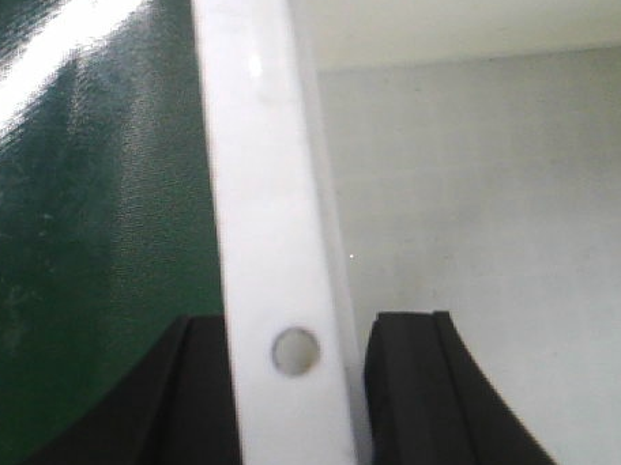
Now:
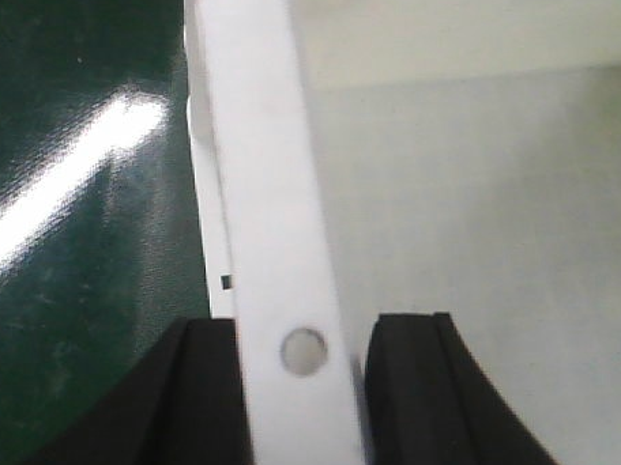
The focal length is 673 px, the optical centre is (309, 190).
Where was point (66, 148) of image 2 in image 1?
[18, 33]
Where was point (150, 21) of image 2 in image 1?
out of view
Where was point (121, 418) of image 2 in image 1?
on the gripper
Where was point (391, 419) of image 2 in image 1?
on the gripper
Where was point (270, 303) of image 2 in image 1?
moved
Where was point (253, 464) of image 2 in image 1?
moved
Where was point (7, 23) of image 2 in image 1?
out of view
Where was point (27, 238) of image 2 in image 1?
out of view
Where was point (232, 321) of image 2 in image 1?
on the gripper
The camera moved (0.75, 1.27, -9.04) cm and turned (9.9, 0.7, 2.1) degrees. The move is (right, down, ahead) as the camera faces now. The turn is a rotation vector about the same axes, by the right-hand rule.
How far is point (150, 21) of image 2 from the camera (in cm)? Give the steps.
Same point in image 1: out of view, so can't triangulate
Estimated depth ≈ 45.1 cm
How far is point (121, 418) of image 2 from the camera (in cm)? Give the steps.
Same point in image 1: it moves with the camera, so can't triangulate
Estimated depth ≈ 8.1 cm
